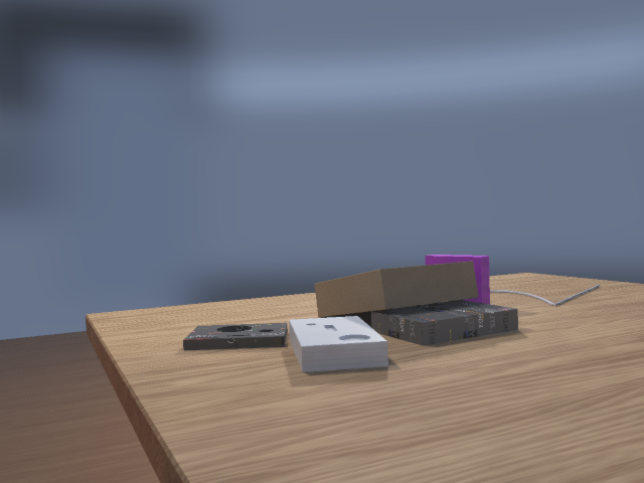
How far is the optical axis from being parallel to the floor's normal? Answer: 87°
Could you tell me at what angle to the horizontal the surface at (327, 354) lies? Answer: 90°
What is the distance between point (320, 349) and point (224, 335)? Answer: 14.6 centimetres
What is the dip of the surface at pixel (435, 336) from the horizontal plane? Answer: 90°
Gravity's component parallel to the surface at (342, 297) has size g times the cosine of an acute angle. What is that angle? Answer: 0°
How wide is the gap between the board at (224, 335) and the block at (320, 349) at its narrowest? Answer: 0.4 centimetres
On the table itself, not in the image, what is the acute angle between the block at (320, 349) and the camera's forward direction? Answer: 8°
